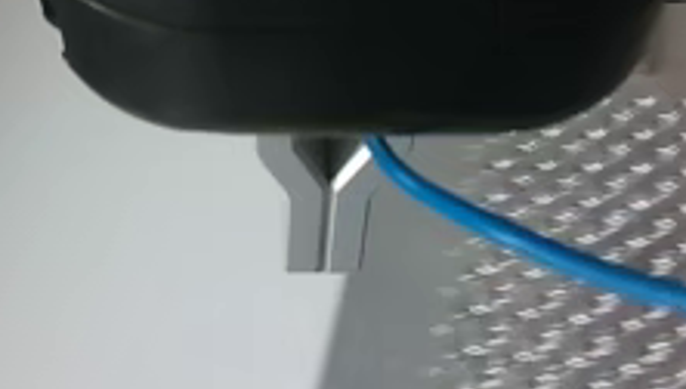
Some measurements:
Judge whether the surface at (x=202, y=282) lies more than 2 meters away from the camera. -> No
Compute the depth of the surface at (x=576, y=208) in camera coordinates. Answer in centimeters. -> About 43 centimeters
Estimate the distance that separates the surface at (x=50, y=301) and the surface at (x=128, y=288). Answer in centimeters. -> About 13 centimeters
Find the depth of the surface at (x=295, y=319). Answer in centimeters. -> About 117 centimeters
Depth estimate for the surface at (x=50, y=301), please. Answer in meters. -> About 1.34 meters
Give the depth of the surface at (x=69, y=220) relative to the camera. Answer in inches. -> About 56 inches
